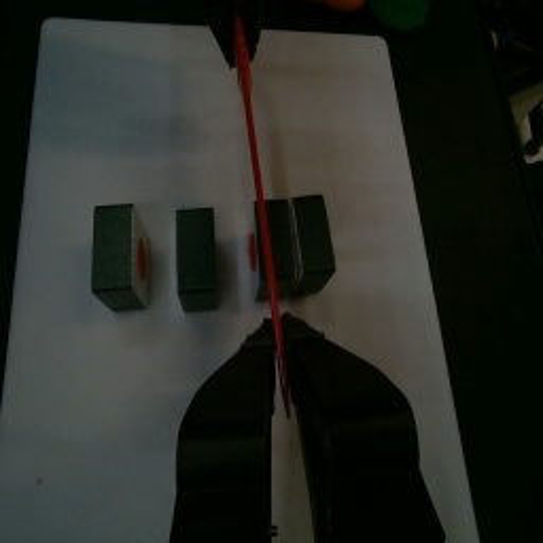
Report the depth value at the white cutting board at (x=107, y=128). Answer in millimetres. 200 millimetres
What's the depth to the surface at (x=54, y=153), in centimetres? 19.3 centimetres
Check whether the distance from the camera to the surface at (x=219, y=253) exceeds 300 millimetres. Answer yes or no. no
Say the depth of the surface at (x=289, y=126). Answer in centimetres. 21.7 centimetres
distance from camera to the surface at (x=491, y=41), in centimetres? 25.8 centimetres
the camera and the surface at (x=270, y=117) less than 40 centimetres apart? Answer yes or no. yes
